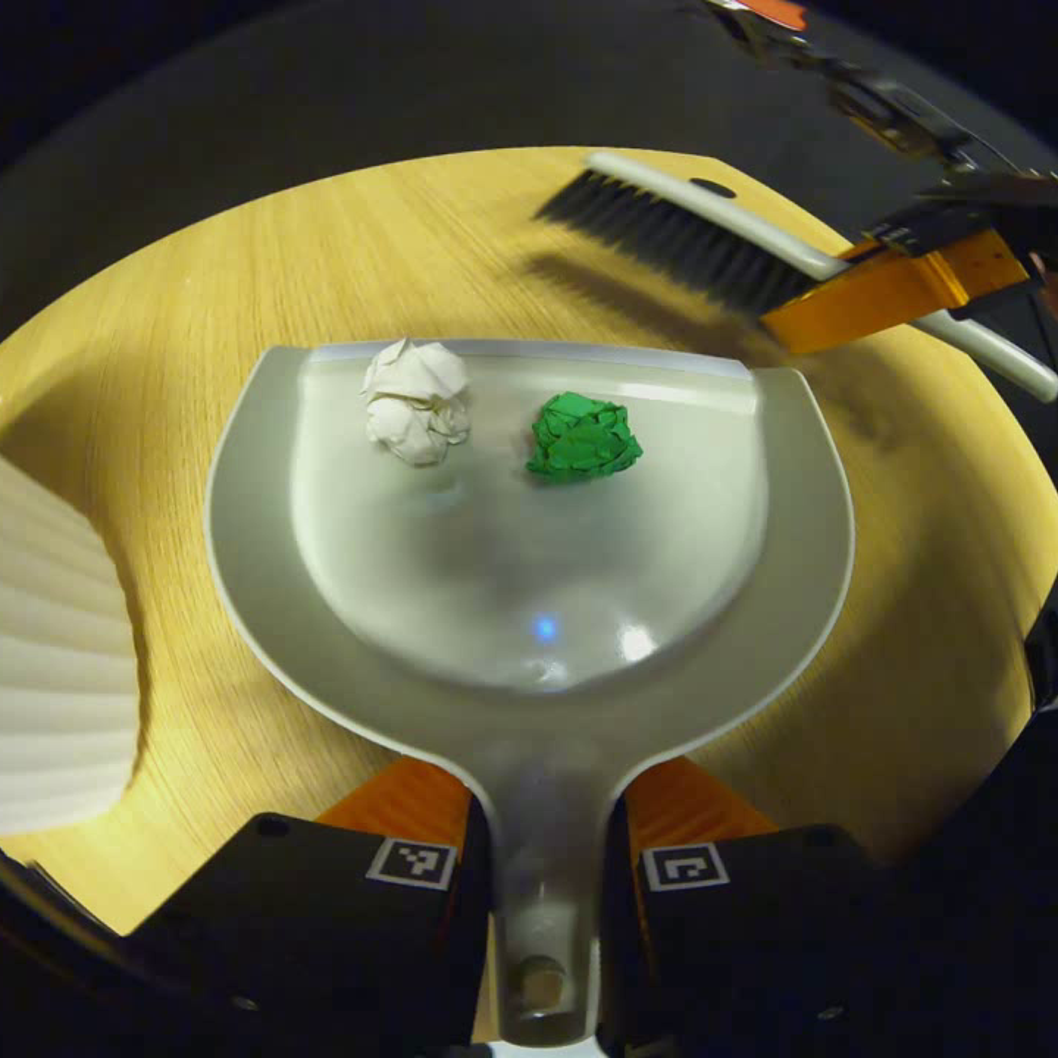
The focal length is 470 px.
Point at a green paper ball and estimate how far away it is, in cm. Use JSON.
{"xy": [582, 440], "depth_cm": 16.7}
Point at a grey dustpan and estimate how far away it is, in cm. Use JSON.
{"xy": [265, 500], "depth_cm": 15.1}
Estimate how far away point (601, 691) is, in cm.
14.7
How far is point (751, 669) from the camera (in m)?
0.131
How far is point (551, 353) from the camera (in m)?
0.178
